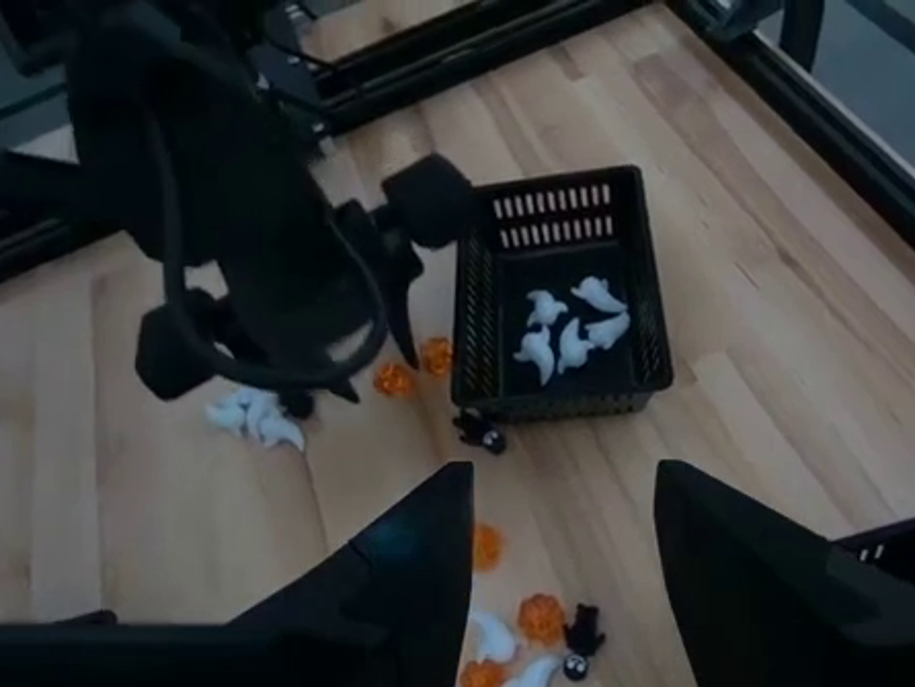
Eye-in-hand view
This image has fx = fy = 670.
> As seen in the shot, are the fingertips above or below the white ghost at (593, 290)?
In the shot, the fingertips are below the white ghost at (593, 290).
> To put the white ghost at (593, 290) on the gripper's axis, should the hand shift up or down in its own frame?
You'd move down.
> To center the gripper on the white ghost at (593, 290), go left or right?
Right, judging by the image.
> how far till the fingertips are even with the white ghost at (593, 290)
Roughly 30.5 cm.
